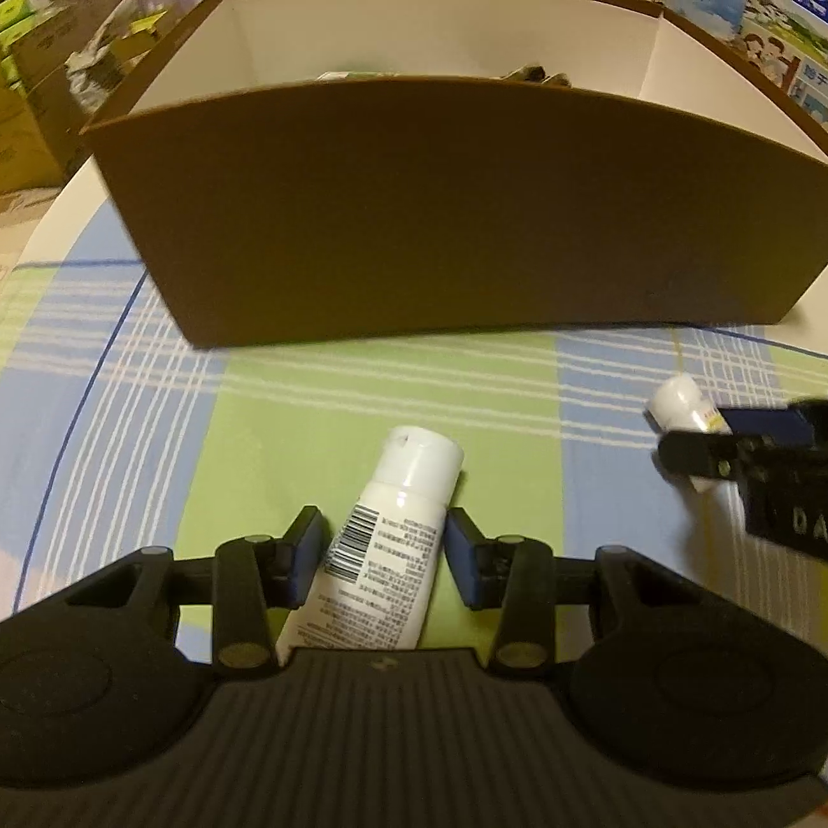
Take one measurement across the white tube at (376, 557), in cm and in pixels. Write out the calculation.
Actual span ≈ 3.4 cm
Edge pixels: (336, 535), (431, 587)
Apparent span = sqrt((431 - 336)^2 + (587 - 535)^2) = 108 px
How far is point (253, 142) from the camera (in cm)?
11.9
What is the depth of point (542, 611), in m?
0.072
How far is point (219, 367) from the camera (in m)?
0.206
